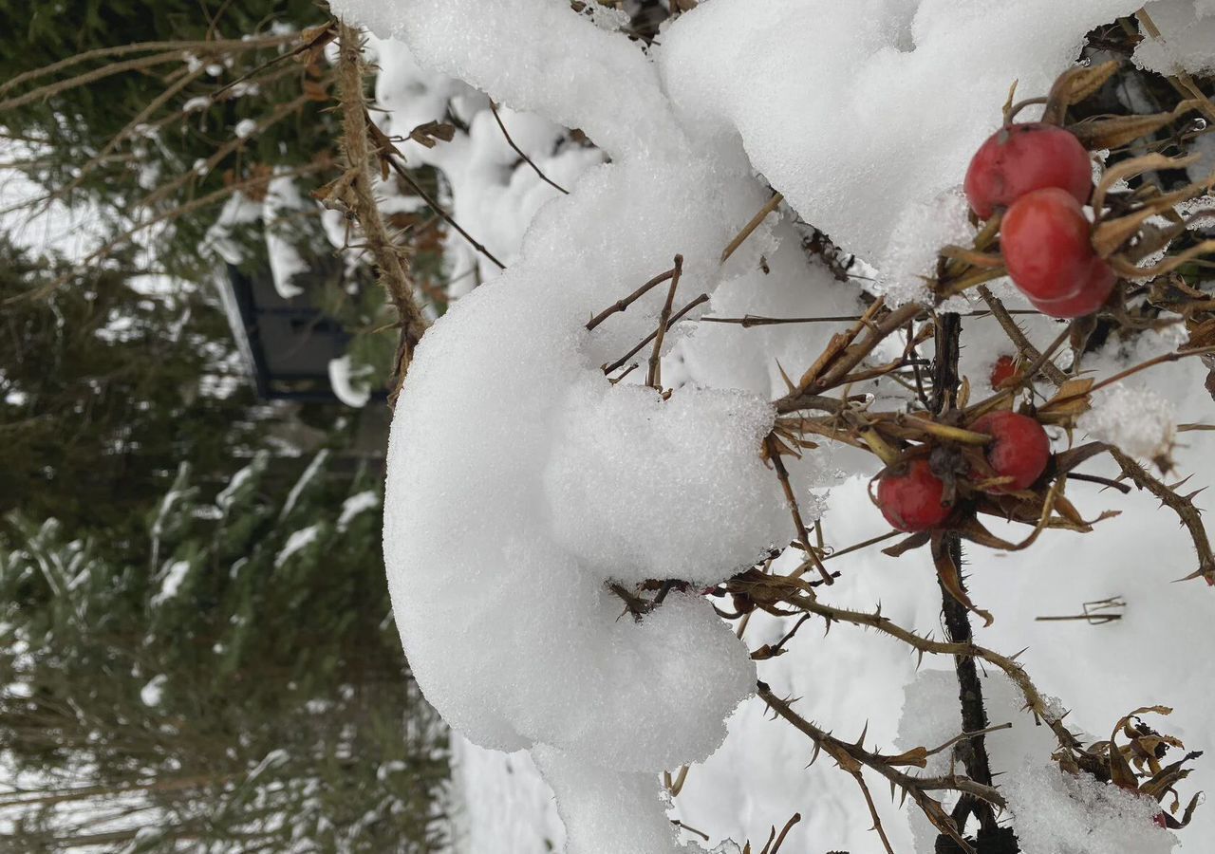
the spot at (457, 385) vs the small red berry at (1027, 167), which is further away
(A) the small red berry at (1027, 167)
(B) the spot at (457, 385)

(B)

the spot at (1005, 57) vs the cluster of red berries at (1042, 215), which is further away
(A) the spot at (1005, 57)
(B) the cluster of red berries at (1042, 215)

(A)

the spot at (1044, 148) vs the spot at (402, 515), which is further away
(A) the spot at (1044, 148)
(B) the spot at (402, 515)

(B)

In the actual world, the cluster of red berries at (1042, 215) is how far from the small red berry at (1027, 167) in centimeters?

1.2 cm

